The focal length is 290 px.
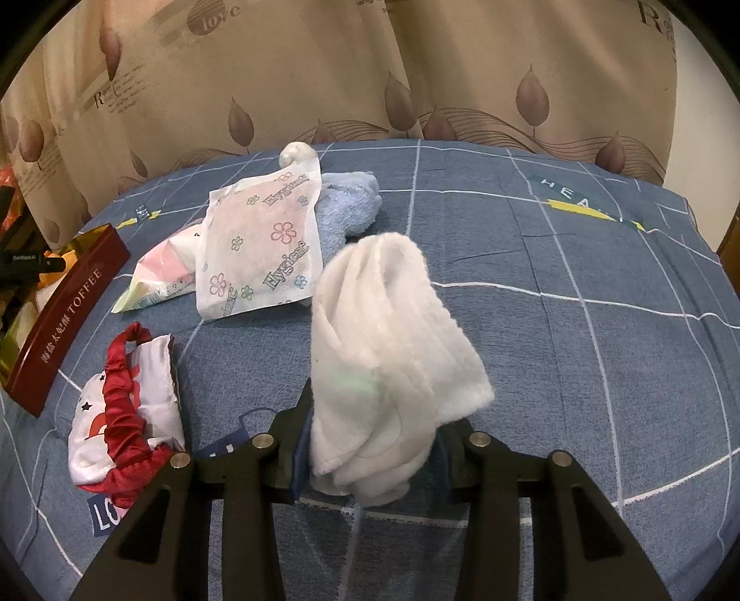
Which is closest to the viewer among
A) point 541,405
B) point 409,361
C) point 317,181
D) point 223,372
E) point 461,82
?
point 409,361

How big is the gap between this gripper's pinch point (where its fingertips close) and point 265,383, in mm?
53

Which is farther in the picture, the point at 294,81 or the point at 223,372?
the point at 294,81

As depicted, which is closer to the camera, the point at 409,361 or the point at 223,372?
the point at 409,361

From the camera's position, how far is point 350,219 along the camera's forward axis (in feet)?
0.57

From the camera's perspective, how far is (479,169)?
10.59 inches

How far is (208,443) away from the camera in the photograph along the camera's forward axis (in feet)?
0.37

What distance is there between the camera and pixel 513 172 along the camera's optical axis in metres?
0.27

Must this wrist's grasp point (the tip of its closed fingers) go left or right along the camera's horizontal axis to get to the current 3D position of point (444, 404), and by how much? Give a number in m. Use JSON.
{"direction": "right", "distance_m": 0.020}

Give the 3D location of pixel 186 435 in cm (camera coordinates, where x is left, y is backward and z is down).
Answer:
(9.4, -11.6, 6.4)

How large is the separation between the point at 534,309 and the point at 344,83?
0.36m

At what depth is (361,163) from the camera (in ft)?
0.98

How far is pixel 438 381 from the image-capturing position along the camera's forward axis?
0.07m

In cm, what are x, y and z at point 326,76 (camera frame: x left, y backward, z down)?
(5.7, -28.5, -32.0)

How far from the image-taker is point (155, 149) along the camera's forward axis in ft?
1.23

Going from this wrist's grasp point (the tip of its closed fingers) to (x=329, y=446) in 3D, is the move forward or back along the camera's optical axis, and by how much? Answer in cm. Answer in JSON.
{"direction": "back", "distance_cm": 5.3}

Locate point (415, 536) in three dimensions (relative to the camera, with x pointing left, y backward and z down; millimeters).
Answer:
(-18, -83, 85)

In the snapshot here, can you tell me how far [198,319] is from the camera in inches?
6.64

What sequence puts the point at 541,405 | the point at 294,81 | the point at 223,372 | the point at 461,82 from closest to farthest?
the point at 541,405 → the point at 223,372 → the point at 461,82 → the point at 294,81

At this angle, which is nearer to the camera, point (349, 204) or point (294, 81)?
point (349, 204)

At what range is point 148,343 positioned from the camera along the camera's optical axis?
0.14 metres

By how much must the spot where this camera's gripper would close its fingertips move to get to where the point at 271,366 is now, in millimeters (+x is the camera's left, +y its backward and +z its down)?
(51, -11, -9)

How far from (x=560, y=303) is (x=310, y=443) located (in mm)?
160

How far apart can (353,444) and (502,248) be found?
17.0 cm

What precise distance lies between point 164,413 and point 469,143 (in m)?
0.43

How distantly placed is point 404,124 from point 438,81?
0.08 m

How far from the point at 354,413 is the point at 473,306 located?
10.6 cm
